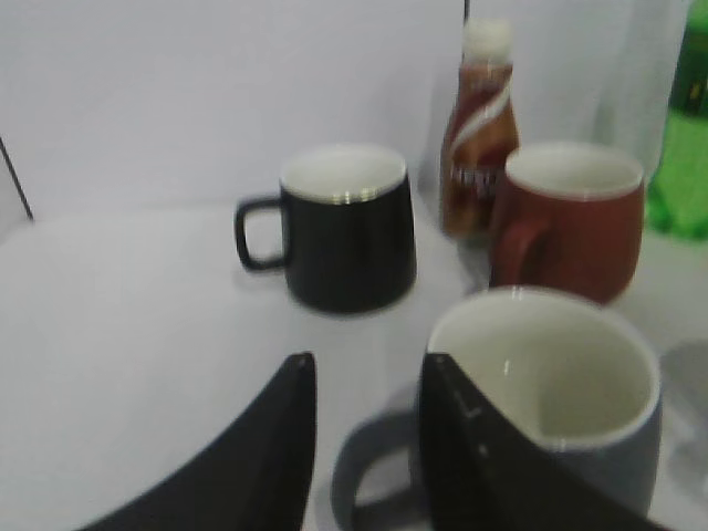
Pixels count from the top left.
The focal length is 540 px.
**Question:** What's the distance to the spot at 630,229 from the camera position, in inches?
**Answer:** 12in

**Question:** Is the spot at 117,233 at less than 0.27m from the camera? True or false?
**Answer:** false

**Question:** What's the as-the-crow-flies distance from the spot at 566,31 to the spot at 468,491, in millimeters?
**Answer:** 441mm

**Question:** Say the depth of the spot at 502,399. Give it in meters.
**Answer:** 0.23m

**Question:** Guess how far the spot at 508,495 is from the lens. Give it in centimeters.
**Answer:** 7cm

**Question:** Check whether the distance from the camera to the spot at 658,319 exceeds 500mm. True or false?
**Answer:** false

